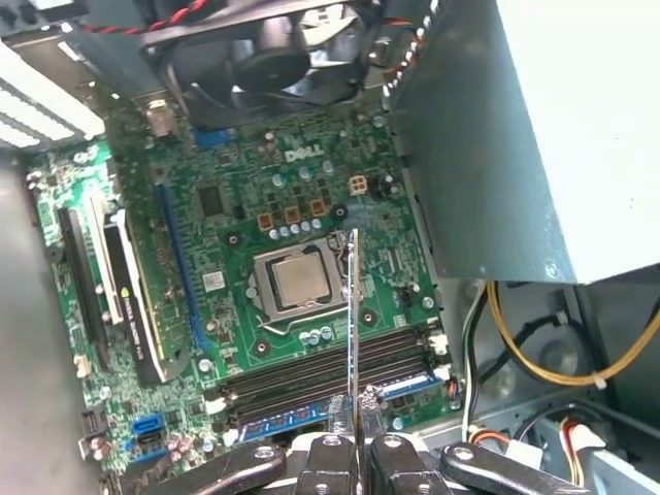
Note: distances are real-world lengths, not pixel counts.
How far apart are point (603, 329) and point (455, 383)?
0.112m

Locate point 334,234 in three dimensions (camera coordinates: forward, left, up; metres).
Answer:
(0.281, -0.004, 0.013)

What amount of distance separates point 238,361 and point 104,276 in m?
0.102

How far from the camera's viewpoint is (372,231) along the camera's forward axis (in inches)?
11.25

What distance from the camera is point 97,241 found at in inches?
10.32

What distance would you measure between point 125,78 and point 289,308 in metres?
0.164

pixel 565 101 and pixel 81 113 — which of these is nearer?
pixel 565 101

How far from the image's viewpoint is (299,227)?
0.280 meters

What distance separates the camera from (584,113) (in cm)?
15.0

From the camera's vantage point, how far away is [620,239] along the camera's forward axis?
0.148 m

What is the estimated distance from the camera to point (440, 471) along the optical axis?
0.101 metres

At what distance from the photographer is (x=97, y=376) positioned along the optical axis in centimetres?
26.6

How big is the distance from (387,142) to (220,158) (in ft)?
0.384

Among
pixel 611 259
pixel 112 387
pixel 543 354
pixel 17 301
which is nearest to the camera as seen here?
pixel 611 259

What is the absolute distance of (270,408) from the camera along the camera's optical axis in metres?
0.267

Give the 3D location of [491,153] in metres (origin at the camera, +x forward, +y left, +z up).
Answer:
(0.183, -0.073, 0.045)

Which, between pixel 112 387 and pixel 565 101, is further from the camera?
pixel 112 387

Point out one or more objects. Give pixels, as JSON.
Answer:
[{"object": "ram", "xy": [353, 321]}]
